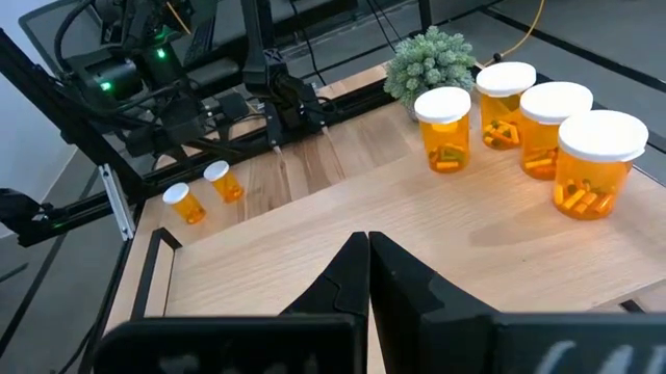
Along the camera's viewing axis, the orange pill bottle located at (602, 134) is 210 millimeters out.
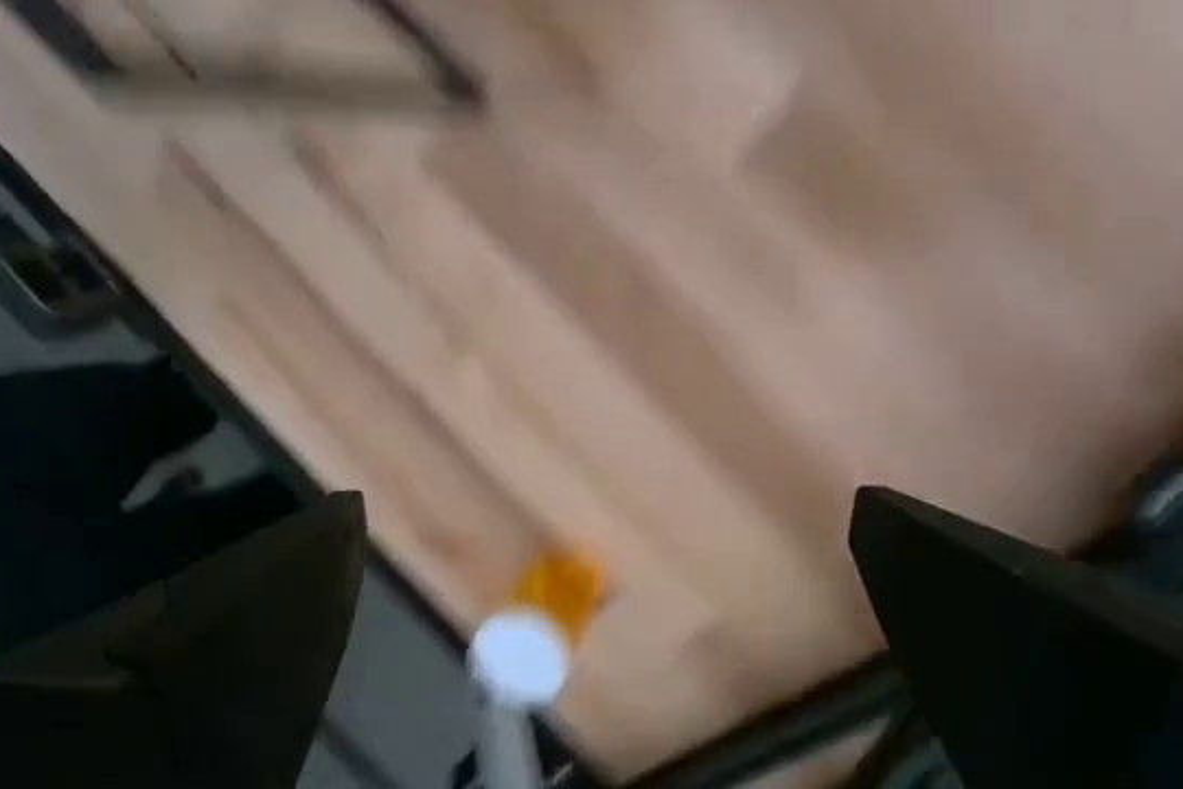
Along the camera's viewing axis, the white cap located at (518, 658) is 310 millimeters out.
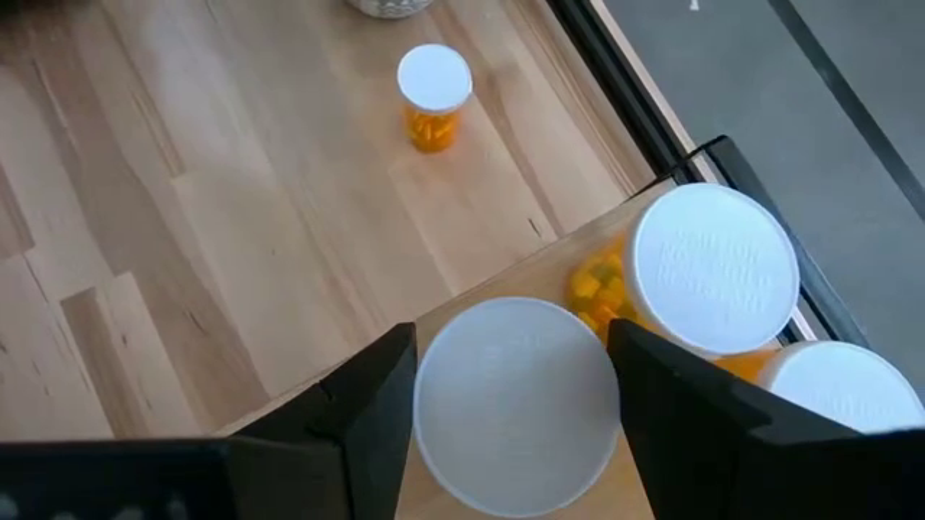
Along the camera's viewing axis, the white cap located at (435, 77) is 275 millimeters out.
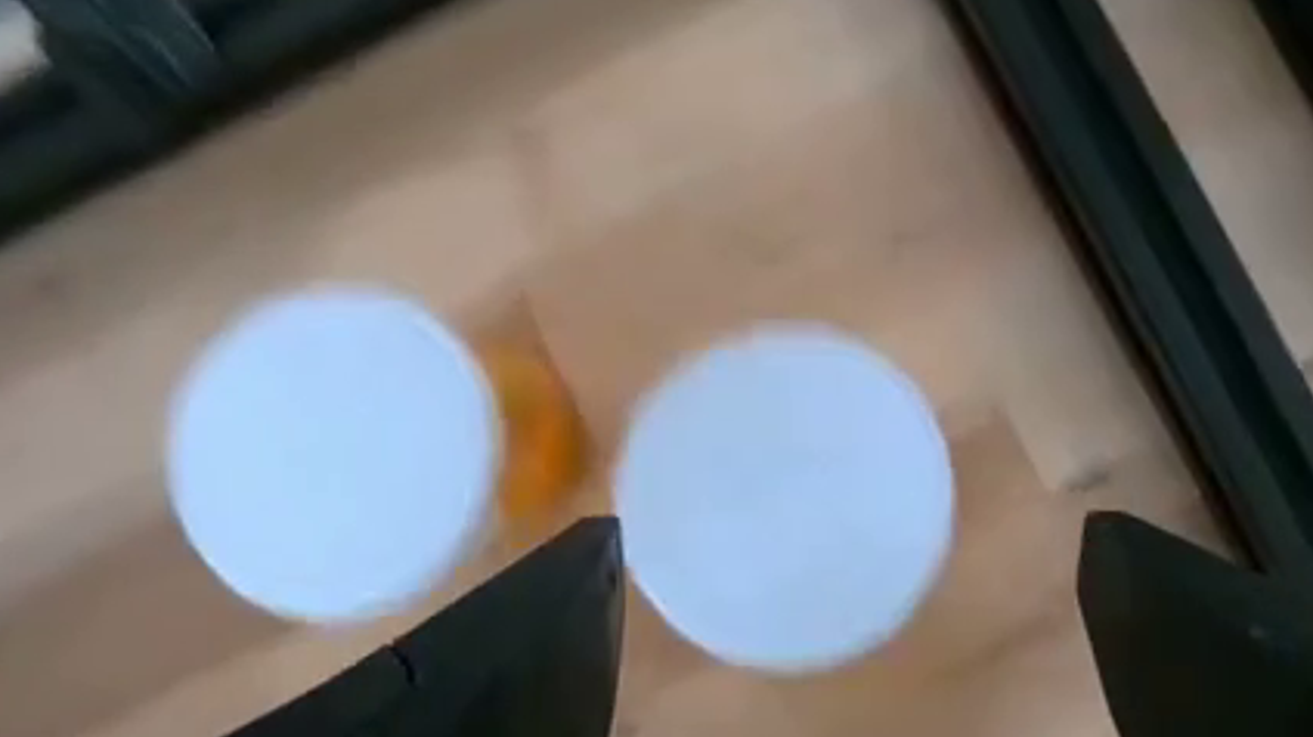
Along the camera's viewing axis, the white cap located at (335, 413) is 136 millimeters out.
